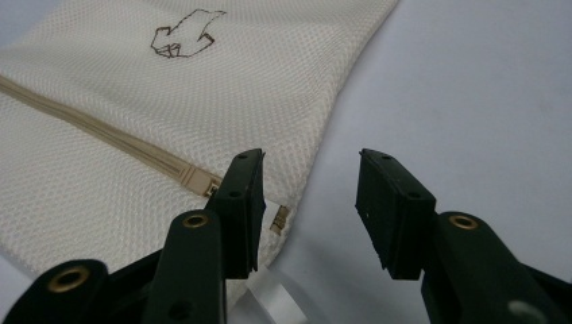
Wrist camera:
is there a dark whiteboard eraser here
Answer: nope
